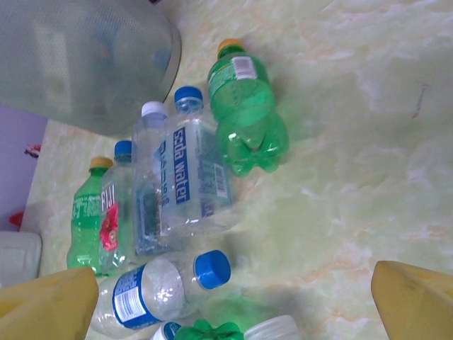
Identify the one nearer the gripper fingertips: the white-capped bottle at (147, 184) or the yellow-capped green bottle at (88, 220).
It's the white-capped bottle.
